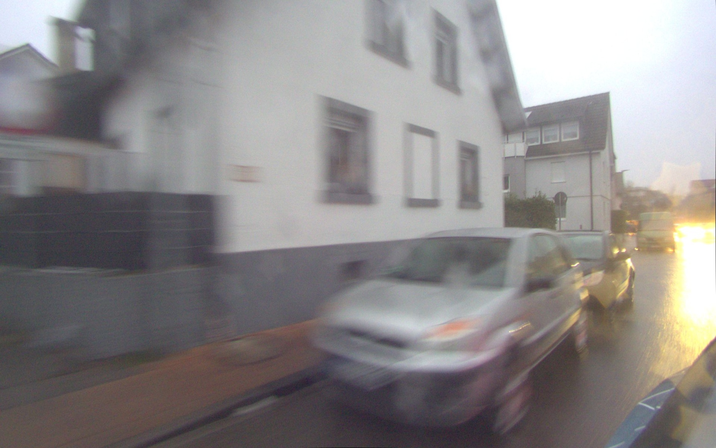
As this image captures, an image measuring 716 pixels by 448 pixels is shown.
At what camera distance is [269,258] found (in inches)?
200

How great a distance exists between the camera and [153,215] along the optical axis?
13.1 ft

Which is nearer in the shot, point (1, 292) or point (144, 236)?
point (144, 236)

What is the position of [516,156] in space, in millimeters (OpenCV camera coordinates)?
(11651, -4341, 26462)

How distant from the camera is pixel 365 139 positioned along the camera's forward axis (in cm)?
674

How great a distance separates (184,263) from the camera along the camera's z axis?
4.27 meters

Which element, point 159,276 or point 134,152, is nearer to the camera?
point 159,276

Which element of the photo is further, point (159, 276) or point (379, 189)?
point (379, 189)

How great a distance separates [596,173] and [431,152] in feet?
70.3

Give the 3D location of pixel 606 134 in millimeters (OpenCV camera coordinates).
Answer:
(16710, -5412, 24427)

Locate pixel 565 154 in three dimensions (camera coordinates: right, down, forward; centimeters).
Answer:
(1456, -434, 2538)

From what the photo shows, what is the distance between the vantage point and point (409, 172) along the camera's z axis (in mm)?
7656

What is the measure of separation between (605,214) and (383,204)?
2403 centimetres

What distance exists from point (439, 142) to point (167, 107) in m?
6.16

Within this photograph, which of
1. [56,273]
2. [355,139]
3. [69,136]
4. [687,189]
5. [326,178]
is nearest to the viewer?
[56,273]

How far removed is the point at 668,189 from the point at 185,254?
96.3m

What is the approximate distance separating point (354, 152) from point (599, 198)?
23736mm

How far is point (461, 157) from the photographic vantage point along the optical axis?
30.6 feet

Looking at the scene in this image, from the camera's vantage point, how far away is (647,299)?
7667 millimetres

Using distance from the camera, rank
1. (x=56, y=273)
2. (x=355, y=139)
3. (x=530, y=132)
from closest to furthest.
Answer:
(x=56, y=273) → (x=355, y=139) → (x=530, y=132)

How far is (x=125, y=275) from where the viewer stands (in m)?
4.48

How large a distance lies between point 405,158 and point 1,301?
649 cm

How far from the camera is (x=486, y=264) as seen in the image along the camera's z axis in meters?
5.31
